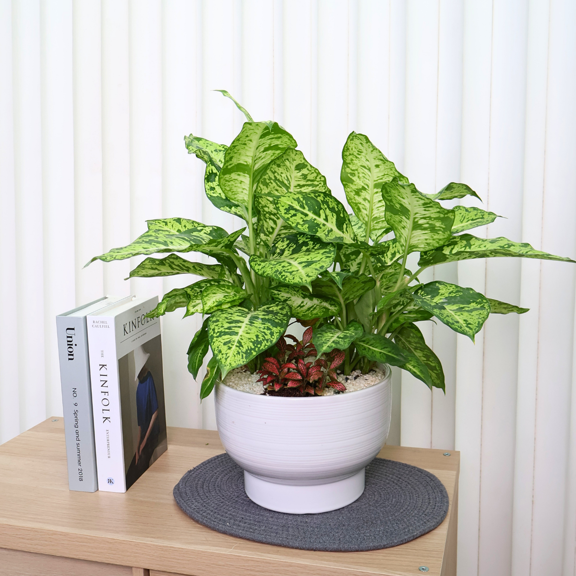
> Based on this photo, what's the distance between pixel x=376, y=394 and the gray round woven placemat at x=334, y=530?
Roughly 17.6 cm.
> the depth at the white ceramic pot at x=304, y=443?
The depth is 104.7 cm.
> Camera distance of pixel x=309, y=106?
Roughly 135.0 cm.
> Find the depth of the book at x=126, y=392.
That's 119.4 cm.
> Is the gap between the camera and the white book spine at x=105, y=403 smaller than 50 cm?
no
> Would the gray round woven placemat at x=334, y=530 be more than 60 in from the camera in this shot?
no
